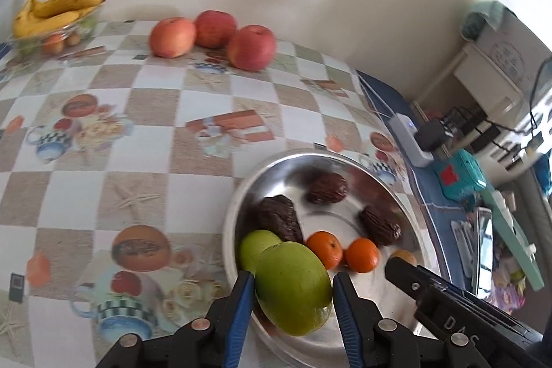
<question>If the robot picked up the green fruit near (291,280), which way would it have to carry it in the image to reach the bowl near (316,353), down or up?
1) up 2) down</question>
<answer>2) down</answer>
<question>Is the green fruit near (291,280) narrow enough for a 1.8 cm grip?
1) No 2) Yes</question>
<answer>1) No</answer>
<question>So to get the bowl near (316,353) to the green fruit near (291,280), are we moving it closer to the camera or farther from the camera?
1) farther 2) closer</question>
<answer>2) closer</answer>
